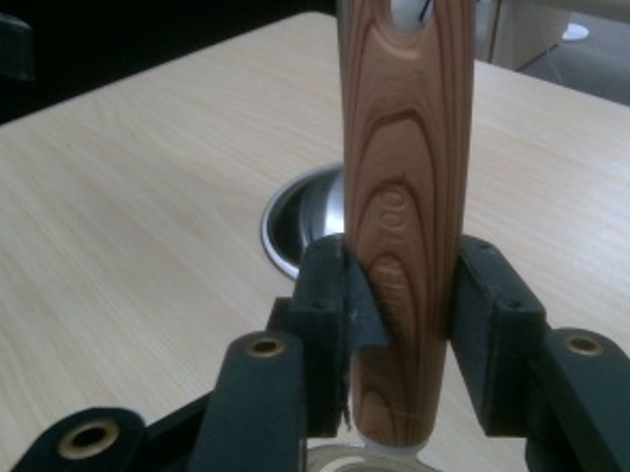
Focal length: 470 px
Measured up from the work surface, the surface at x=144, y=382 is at 0 millimeters.
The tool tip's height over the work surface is 154 millimeters.
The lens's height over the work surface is 240 millimeters.
